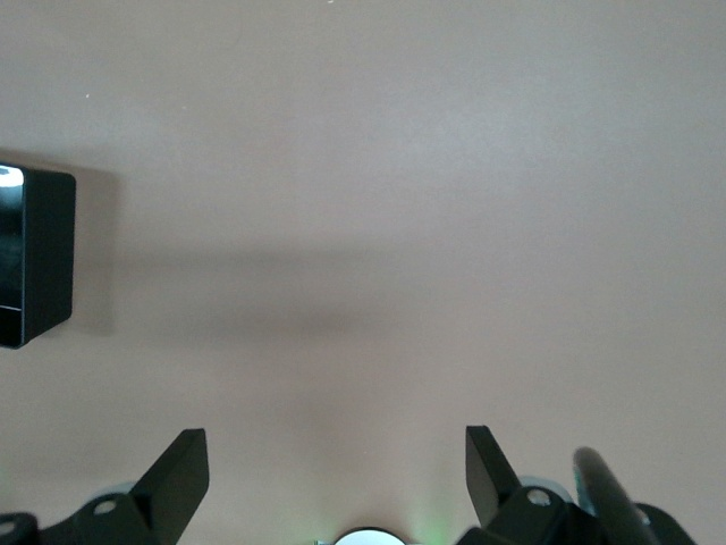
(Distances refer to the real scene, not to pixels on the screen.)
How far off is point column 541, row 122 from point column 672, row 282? 29 cm
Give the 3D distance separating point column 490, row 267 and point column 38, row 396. 75 cm
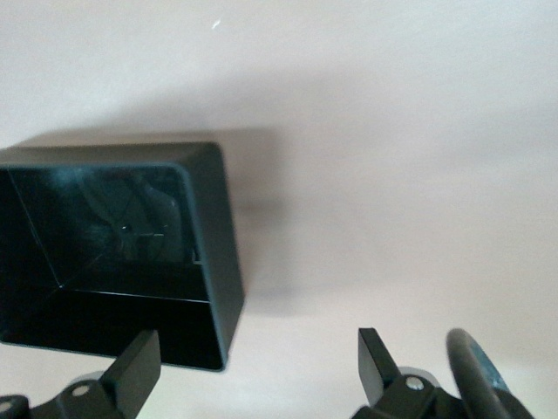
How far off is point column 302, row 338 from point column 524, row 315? 27 cm
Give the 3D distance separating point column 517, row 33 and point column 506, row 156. 10 cm
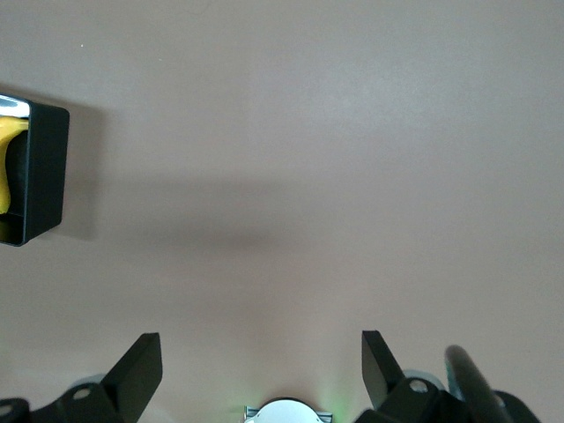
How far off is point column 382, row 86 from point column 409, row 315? 43 cm
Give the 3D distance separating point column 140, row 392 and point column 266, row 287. 54 cm
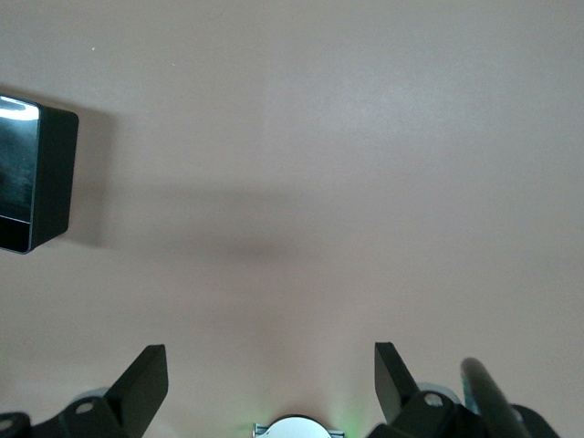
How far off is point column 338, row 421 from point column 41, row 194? 69 cm
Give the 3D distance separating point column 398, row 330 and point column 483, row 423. 60 cm
